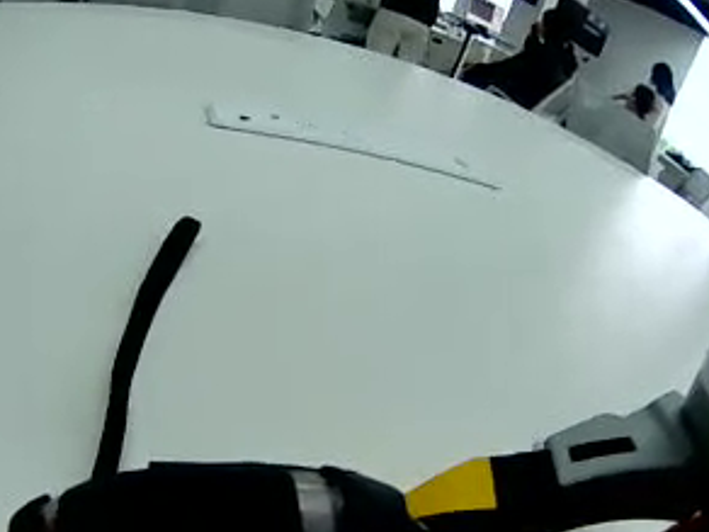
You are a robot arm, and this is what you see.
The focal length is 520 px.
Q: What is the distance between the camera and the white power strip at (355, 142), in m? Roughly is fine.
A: 0.47m.
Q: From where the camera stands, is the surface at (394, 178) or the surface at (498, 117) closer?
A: The surface at (394, 178).
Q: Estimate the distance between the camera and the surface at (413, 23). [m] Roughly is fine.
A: 2.61m.
